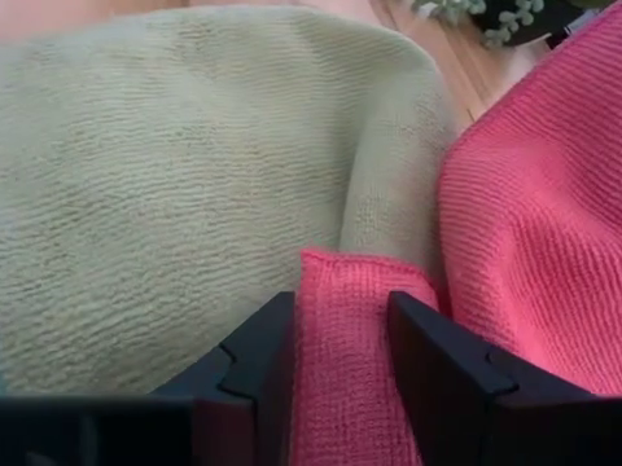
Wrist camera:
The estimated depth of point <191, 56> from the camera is 0.153 m.
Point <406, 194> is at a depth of 0.130 m.
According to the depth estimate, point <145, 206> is 0.118 m from the camera.
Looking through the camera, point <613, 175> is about 0.116 m away.
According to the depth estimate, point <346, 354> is 0.102 m from the camera.
